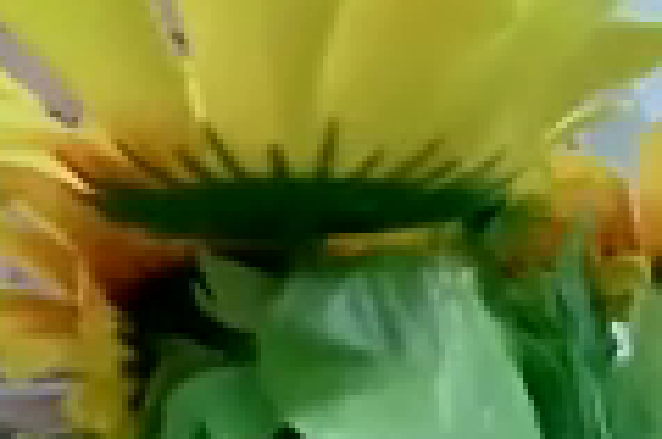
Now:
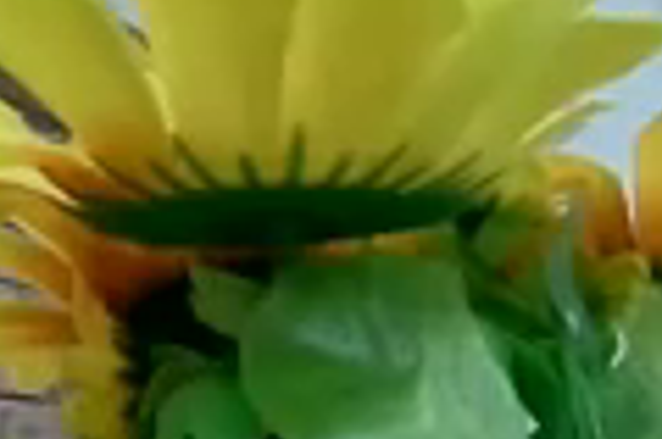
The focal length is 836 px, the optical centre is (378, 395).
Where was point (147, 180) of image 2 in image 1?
moved
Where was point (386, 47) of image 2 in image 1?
moved
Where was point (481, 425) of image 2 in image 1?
moved
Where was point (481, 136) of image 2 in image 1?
moved
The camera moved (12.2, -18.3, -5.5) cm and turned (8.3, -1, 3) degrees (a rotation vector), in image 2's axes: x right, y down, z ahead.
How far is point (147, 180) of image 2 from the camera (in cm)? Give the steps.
Same point in image 1: it moved, so can't triangulate
Depth by eye ≈ 9.2 cm
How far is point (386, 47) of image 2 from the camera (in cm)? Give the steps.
Same point in image 1: it moved, so can't triangulate
Depth by eye ≈ 8.2 cm
